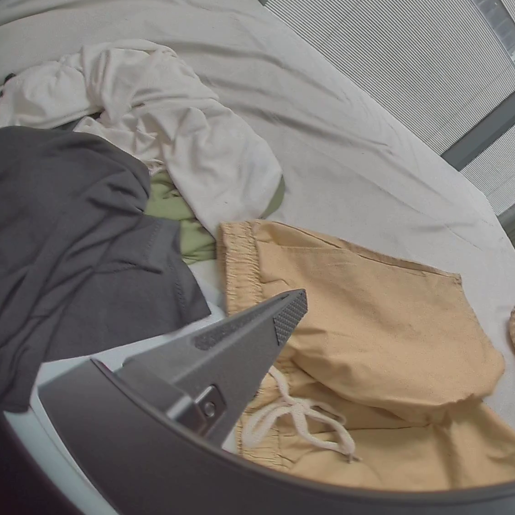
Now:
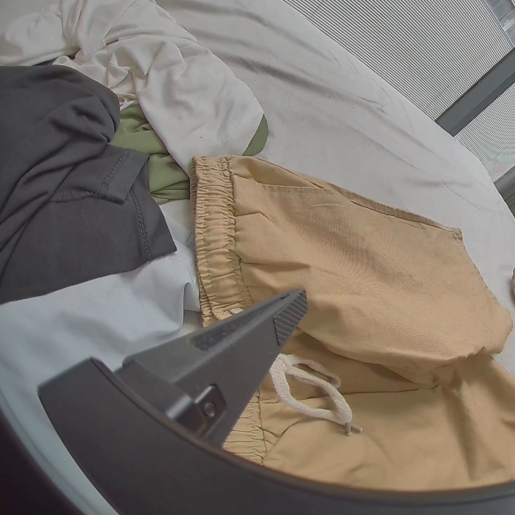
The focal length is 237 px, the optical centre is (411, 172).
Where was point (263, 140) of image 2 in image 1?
[281, 198]
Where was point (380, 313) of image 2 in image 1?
[383, 367]
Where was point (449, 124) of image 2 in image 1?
[457, 158]
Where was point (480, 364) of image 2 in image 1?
[470, 407]
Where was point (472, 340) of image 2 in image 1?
[462, 386]
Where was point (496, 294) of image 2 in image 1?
[492, 338]
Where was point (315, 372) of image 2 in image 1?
[325, 412]
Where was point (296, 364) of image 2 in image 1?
[311, 406]
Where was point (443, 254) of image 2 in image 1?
[443, 300]
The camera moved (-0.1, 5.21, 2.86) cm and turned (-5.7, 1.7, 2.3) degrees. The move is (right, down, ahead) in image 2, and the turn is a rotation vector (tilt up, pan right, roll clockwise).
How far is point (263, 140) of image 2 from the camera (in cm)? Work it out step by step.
Same point in image 1: (281, 198)
Lens distortion: too large to triangulate
Estimated depth ≈ 26.3 cm
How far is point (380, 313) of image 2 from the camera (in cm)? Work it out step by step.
Same point in image 1: (383, 367)
Lens distortion: too large to triangulate
Estimated depth ≈ 16.2 cm
